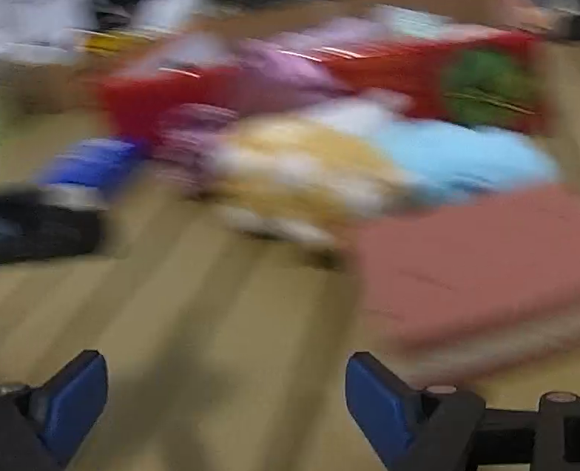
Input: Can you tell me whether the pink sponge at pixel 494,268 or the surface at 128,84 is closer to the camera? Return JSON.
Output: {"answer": "pink sponge at pixel 494,268"}
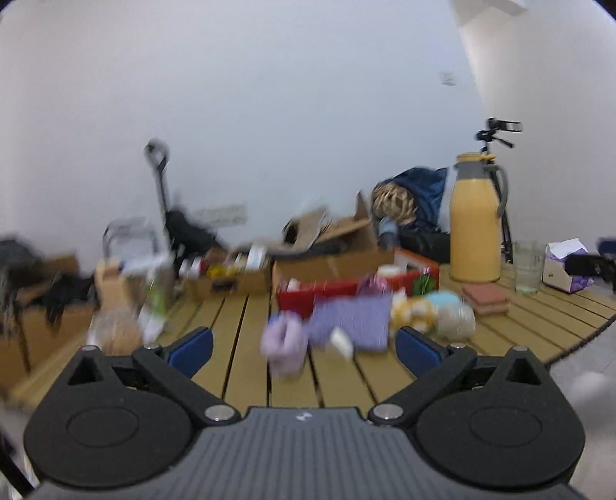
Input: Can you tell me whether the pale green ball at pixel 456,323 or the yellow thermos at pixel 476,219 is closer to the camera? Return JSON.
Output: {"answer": "pale green ball"}
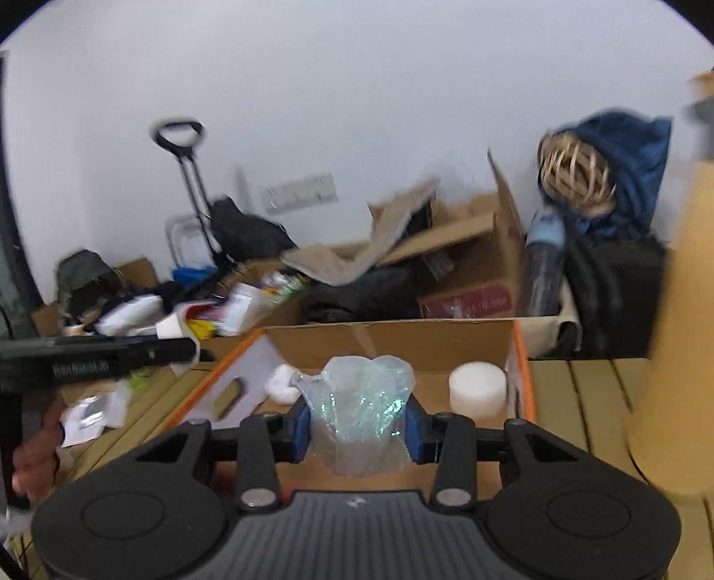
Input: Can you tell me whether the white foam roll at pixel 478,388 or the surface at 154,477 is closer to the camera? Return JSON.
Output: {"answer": "surface at 154,477"}
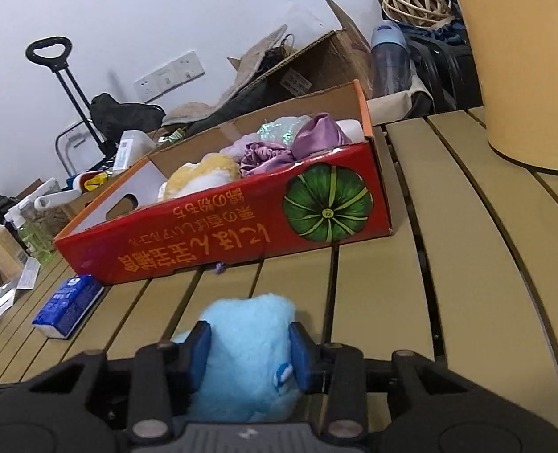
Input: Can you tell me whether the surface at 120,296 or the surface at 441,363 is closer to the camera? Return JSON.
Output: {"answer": "surface at 441,363"}
